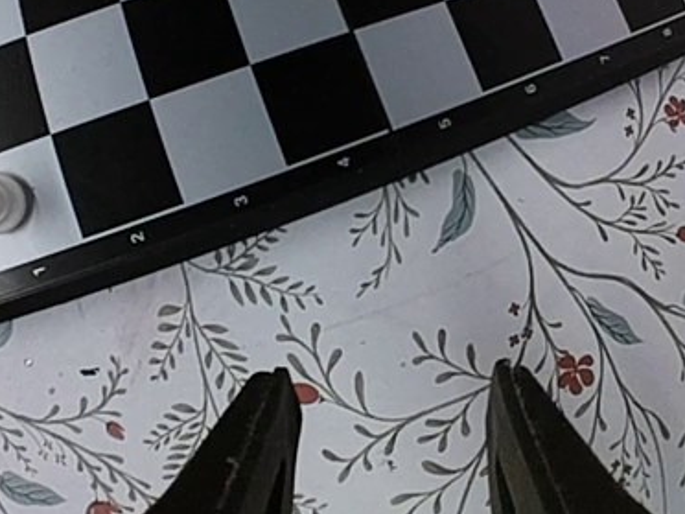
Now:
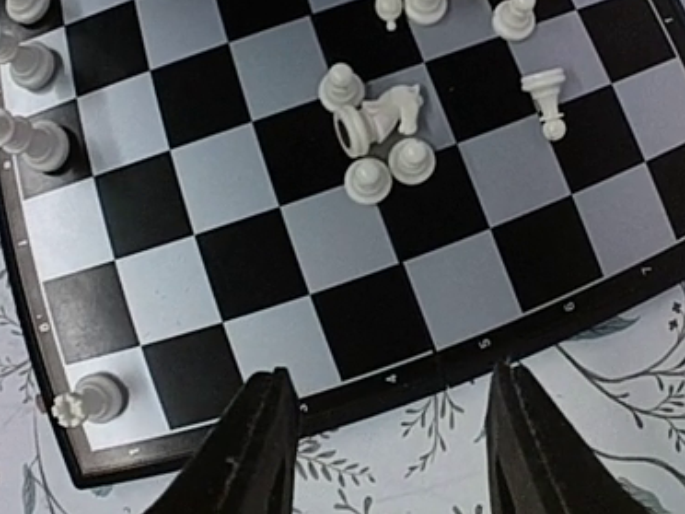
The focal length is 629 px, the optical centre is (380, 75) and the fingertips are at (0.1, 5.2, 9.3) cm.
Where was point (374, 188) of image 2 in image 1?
out of view
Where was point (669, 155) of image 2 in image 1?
out of view
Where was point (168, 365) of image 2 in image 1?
[83, 157]
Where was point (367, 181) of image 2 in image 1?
out of view
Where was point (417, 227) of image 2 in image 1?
out of view
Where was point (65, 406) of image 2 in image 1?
out of view
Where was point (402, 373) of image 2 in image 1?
[355, 155]
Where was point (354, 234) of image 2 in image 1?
out of view
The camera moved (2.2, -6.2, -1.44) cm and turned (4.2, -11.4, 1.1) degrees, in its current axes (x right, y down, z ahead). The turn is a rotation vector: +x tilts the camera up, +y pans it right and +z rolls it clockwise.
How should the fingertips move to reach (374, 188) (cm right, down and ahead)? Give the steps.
Match in image 1: out of view, so can't triangulate
Estimated depth ≈ 20.3 cm
Right of the camera = (x - centre x) × depth / focal length = (374 - 380) × 20.3 / 629 = -0.2 cm
Down from the camera = (y - centre y) × depth / focal length = (188 - 75) × 20.3 / 629 = 3.6 cm
Offset = (right, down, depth) - fingertips = (-0.2, 3.6, 20.3) - (0.1, 5.2, 9.3) = (-0.3, -1.6, 11.0) cm
Between the fingers? no
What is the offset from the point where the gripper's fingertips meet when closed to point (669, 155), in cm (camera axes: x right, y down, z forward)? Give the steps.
Match in image 1: out of view, so can't triangulate
Estimated depth ≈ 21.5 cm
Right of the camera ≈ 10.7 cm
Down from the camera ≈ 3.0 cm
Offset = (right, down, depth) - fingertips = (10.7, 3.0, 21.5) - (0.1, 5.2, 9.3) = (10.6, -2.2, 12.2) cm
Between the fingers? no
